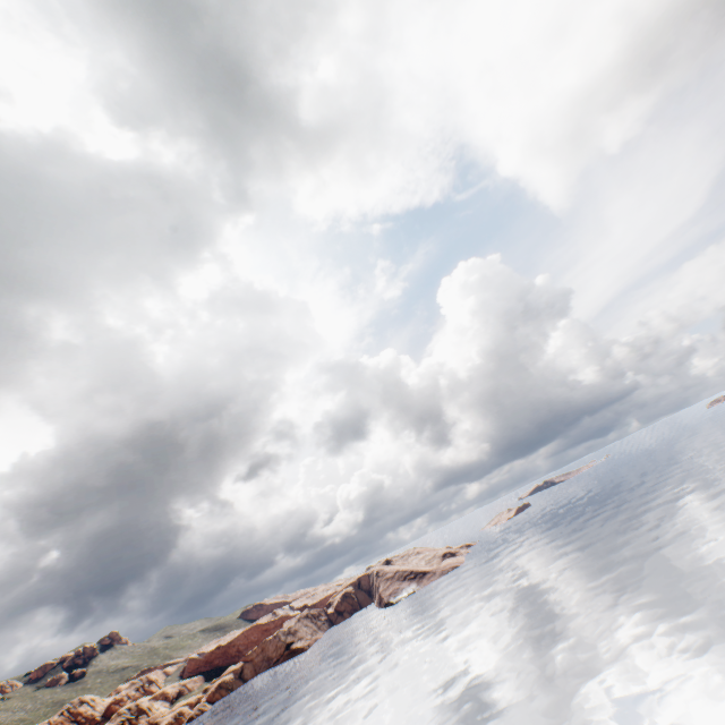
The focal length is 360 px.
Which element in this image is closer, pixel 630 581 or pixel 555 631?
pixel 555 631

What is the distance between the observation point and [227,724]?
72438mm

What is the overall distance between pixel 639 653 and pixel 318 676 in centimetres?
6551

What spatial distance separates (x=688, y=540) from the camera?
48969 millimetres

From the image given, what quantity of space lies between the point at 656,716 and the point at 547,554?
2368 inches

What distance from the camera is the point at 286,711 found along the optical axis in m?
62.2

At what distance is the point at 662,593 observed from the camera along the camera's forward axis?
3925cm

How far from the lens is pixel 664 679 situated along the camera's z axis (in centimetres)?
2703

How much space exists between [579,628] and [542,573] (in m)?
29.0

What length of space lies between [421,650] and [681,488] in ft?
208

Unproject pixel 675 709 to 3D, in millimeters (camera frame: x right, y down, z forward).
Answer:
(20710, 22958, 23969)

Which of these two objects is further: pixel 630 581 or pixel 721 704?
pixel 630 581

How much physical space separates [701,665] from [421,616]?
6340 centimetres

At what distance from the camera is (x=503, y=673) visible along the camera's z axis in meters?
39.2

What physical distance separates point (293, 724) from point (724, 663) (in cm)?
5717

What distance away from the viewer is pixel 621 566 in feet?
169

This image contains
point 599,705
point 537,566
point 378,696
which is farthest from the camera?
point 537,566

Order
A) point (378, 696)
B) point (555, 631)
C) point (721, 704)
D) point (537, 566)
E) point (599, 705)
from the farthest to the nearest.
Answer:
point (537, 566) > point (378, 696) > point (555, 631) > point (599, 705) > point (721, 704)

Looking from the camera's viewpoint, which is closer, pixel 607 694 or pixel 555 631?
pixel 607 694

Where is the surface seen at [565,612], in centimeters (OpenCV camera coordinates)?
(2591, 3183, 4619)

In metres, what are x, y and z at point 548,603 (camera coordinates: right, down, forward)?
(26.67, 34.45, 51.88)

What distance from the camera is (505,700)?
34.2 metres

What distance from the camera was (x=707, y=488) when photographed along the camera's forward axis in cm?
6725
